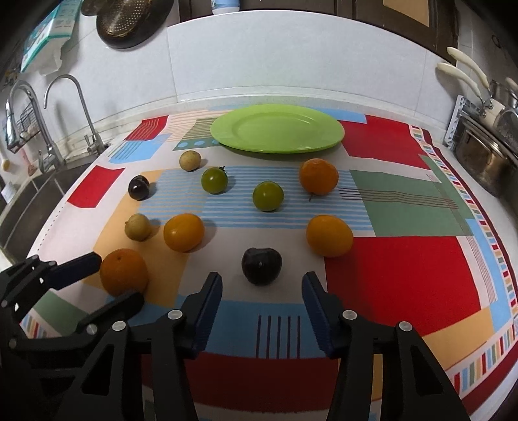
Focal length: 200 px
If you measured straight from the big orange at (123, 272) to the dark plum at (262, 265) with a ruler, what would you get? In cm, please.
Roughly 10.0 cm in a straight line.
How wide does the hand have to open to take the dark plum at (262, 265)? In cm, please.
The dark plum at (262, 265): about 2.7 cm.
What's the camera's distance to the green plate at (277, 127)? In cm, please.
Its depth is about 31.5 cm.
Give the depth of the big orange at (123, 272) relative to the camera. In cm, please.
Somewhere near 11.4 cm.
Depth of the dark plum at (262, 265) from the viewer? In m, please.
That's 0.128 m.
